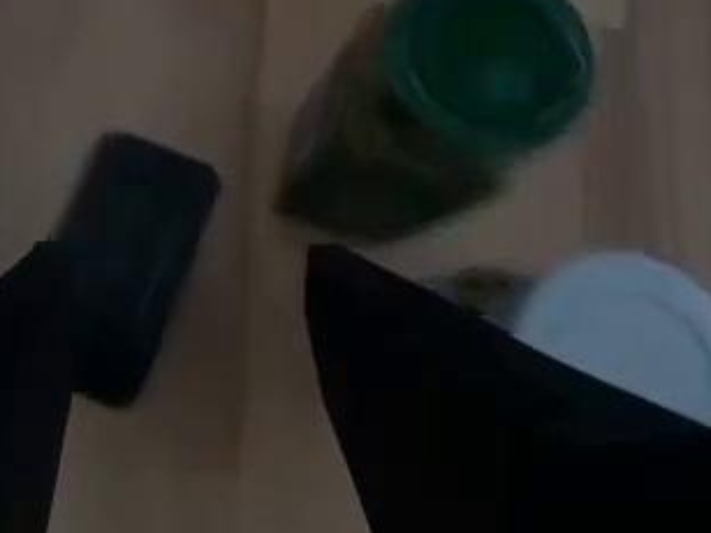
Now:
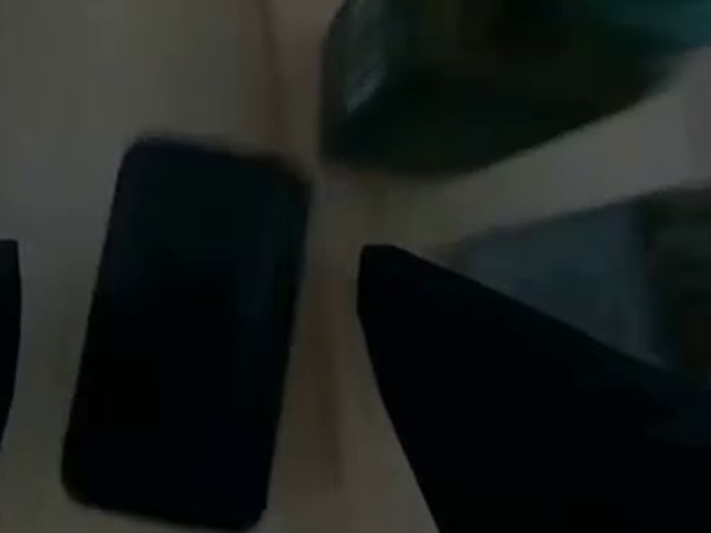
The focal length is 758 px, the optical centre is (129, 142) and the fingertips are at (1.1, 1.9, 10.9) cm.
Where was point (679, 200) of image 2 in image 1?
[483, 273]
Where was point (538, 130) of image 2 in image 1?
[421, 210]
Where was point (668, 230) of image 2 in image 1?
[468, 291]
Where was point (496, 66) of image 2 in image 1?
[385, 150]
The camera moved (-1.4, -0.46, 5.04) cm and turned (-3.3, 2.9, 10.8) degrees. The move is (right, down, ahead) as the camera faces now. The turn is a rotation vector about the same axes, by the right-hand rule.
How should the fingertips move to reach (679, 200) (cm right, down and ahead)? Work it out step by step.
In image 1: (483, 273)
Lens distortion: small
Corrected for the turn = (483, 273) rotated by (3.3, -2.9, -10.8) degrees = (449, 163)
Disparity in x = 449 - 679 = -230 px
Pixels from centre = 449 - 129 = 320 px
Depth = (focal length * move right - pixels from centre * move ahead) / disparity = (758 * (-1.4) - 320 * 5.04) / (-230) = (-1061.2 - 1612.8) / (-230) = -2674 / (-230) = 11.6 cm
Right of the camera = (x - centre x) * depth / focal length = (679 - 129) * 11.6 / 758 = 8.4 cm
Down from the camera = (y - centre y) * depth / focal length = (200 - 142) * 11.6 / 758 = 0.9 cm
Offset = (right, down, depth) - fingertips = (8.4, 0.9, 11.6) - (1.1, 1.9, 10.9) = (7.3, -1.0, 0.7) cm
Would the fingertips close on that exact spot? no
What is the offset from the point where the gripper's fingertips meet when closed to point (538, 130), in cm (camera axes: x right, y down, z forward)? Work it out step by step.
In image 1: (421, 210)
Lens distortion: small
Corrected for the turn = (421, 210) rotated by (3.3, -2.9, -10.8) degrees = (381, 114)
Disparity in x = 381 - 538 = -157 px
Pixels from centre = 381 - 129 = 252 px
Depth = (focal length * move right - pixels from centre * move ahead) / disparity = (758 * (-1.4) - 252 * 5.04) / (-157) = (-1061.2 - 1270.08) / (-157) = -2331.28 / (-157) = 14.8 cm
Right of the camera = (x - centre x) * depth / focal length = (538 - 129) * 14.8 / 758 = 8.0 cm
Down from the camera = (y - centre y) * depth / focal length = (130 - 142) * 14.8 / 758 = -0.2 cm
Offset = (right, down, depth) - fingertips = (8.0, -0.2, 14.8) - (1.1, 1.9, 10.9) = (6.9, -2.1, 3.9) cm
Would the fingertips close on that exact spot? no
